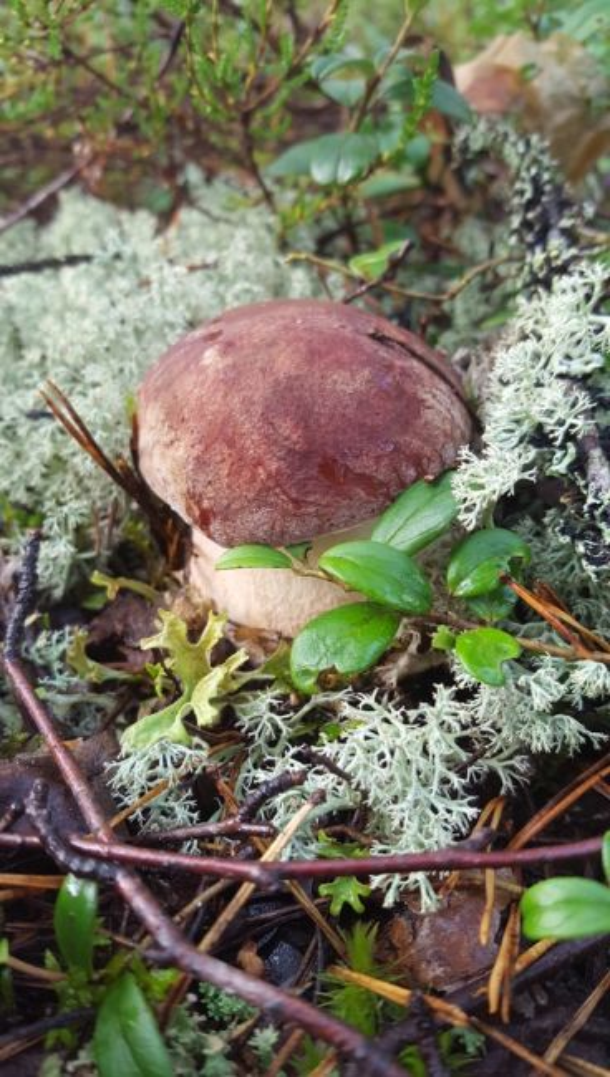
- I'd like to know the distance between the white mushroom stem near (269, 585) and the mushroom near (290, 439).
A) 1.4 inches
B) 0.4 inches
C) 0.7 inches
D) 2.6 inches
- A
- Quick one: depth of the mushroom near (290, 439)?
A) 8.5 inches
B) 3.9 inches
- A
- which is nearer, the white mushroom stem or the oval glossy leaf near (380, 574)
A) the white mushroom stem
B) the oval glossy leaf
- B
